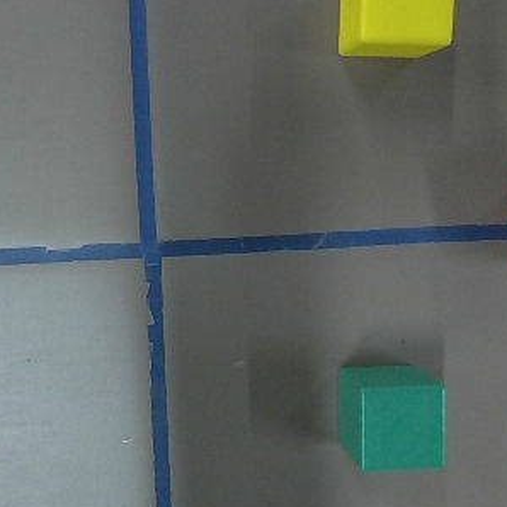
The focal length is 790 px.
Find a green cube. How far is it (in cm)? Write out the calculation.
Pixel: (392, 407)
Endpoints: (339, 418), (444, 418)
Apparent size = 444 - 339 = 105 px
Real size: about 6.1 cm
Depth = focal length * real size / apparent size = 790 * 6.1 / 105 = 45.9 cm
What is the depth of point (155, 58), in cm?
46.5
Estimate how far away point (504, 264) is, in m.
0.49
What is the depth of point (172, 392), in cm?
49.1
